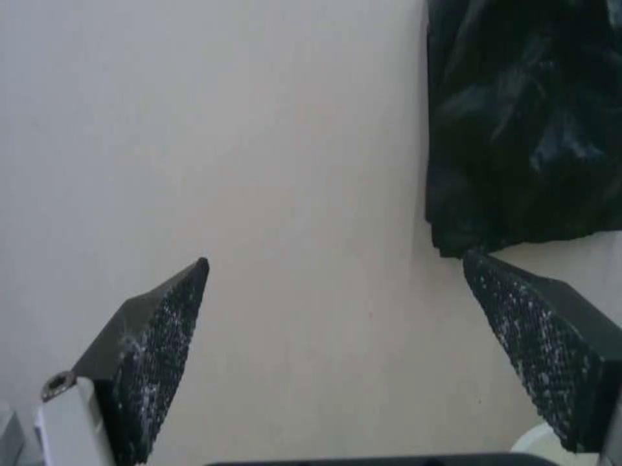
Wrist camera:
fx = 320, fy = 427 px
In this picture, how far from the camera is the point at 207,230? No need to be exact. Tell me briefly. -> 53 centimetres or so.
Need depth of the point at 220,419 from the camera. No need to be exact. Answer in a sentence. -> The point at 220,419 sits about 64 centimetres away.
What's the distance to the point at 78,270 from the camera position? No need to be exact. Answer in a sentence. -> It's about 55 centimetres away.
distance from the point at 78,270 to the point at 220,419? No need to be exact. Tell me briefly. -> Close to 34 centimetres.
